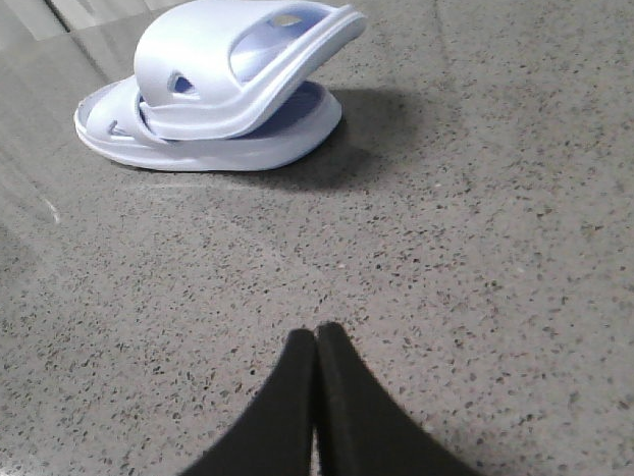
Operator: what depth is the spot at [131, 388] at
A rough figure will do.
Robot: 9 inches
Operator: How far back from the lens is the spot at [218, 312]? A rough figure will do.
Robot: 10 inches
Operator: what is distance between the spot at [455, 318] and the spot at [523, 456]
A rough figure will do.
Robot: 2 inches
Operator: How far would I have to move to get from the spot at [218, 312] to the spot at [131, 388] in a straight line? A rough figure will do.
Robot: 2 inches
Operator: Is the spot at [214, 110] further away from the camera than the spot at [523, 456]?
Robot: yep
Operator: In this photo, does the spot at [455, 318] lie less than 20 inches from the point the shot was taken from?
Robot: yep
